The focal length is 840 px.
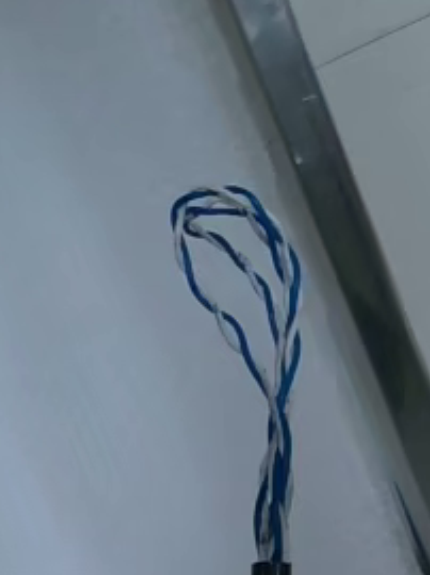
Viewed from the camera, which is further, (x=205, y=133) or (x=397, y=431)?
(x=205, y=133)

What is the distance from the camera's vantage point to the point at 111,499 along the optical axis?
235 millimetres

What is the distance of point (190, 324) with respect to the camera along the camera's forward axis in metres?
0.23

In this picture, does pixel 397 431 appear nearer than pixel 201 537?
Yes

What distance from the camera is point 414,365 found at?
0.20 meters

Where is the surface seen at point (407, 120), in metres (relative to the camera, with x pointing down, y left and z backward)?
(-0.044, -0.051, -0.222)

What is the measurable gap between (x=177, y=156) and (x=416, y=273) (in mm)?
71

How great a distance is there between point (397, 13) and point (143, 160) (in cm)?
7.6

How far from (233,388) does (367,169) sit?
6.9 cm

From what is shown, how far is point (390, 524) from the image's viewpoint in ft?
0.76

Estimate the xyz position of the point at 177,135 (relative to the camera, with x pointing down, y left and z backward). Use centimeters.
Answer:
(-3.9, 0.9, -22.2)

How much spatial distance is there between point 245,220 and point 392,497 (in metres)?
0.09

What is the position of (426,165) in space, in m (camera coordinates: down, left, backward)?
(-0.033, -0.057, -0.224)

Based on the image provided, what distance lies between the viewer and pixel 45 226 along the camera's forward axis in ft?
0.74

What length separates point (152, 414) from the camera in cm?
23.2

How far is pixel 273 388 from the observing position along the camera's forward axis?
228 millimetres

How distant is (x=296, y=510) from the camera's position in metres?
0.23

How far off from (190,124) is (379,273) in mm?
64

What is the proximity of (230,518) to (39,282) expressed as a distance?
8.4 cm

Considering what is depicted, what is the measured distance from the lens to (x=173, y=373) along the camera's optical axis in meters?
0.23

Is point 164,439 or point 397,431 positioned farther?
point 164,439
